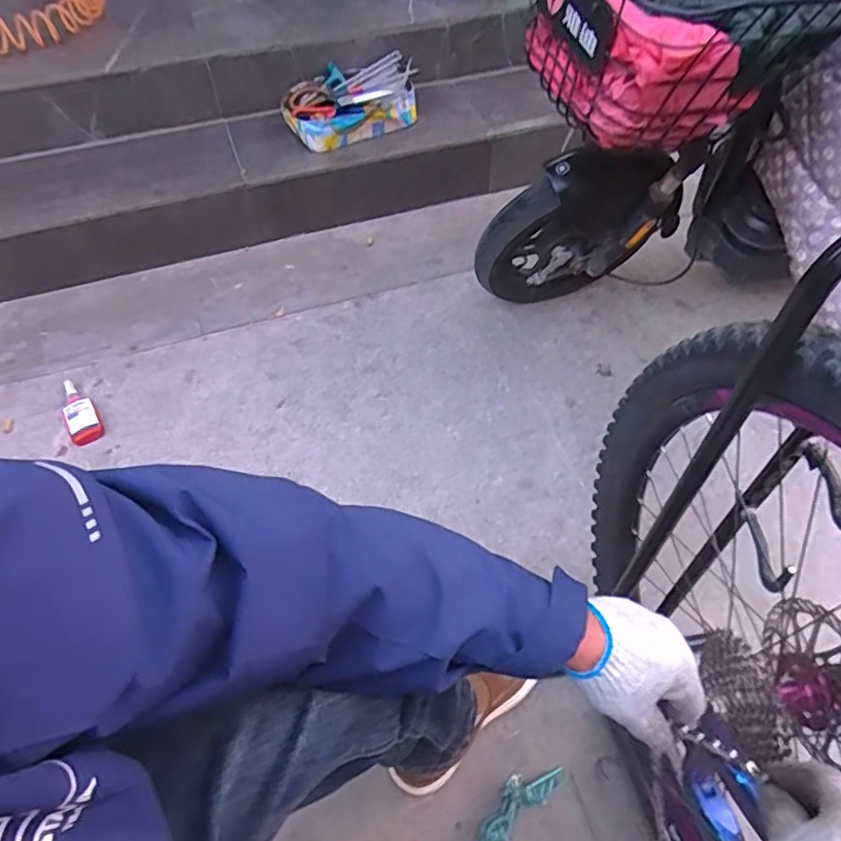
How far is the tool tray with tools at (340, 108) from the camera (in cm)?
143.0
